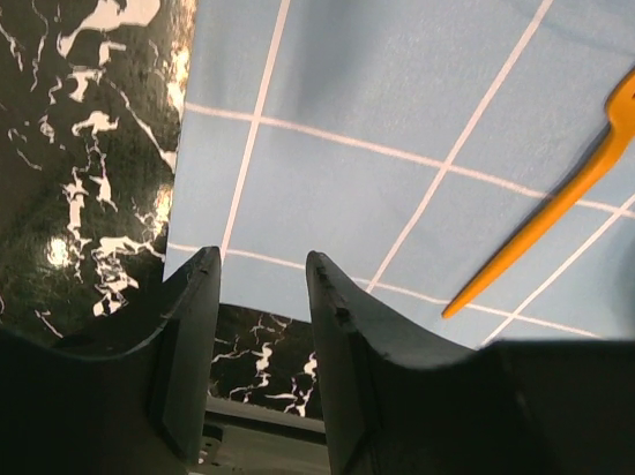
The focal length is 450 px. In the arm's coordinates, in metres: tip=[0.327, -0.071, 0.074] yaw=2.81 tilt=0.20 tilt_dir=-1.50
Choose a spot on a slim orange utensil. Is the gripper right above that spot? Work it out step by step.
Slim orange utensil: pixel (569, 195)
Spot straight below the gripper: (277, 157)
Offset right in the image ≈ 0.123 m
Offset up in the image ≈ -0.004 m
Image right, in the arm's axes = (cos(yaw), sin(yaw)) = (cos(2.81), sin(2.81)) = (-0.946, 0.326)
Image up, in the arm's axes = (-sin(yaw), cos(yaw)) = (-0.326, -0.946)
Move = offset right × image right + offset up × image up = 0.123 × (-0.946, 0.326) + (-0.004) × (-0.326, -0.946) = (-0.115, 0.044) m
Goal = tip + move = (0.327, -0.071) + (-0.115, 0.044) = (0.212, -0.027) m
Distance to move = √((-0.115)² + 0.044²) = 0.123 m
Lined up (within 0.02 m)? 0.123 ≥ 0.02, so no
